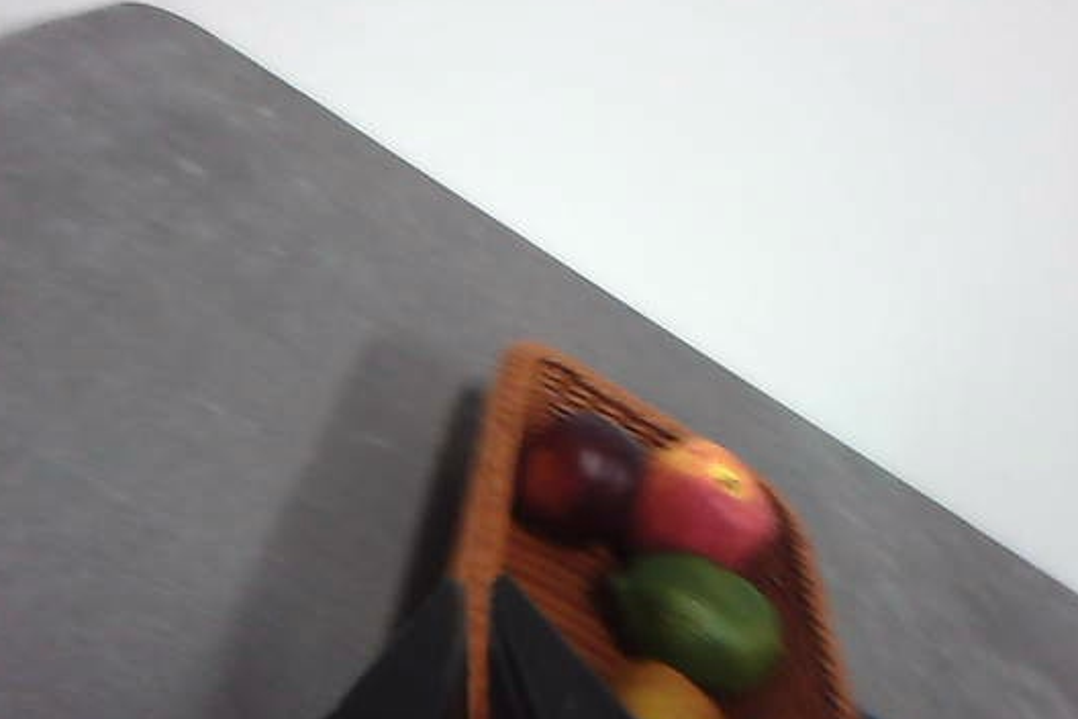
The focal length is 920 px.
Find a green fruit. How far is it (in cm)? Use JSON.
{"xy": [697, 617], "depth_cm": 40.3}
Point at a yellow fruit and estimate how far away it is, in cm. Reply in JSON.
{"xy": [656, 693], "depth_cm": 34.5}
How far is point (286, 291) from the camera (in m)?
0.51
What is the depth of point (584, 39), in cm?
69.4
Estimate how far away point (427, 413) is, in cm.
50.1
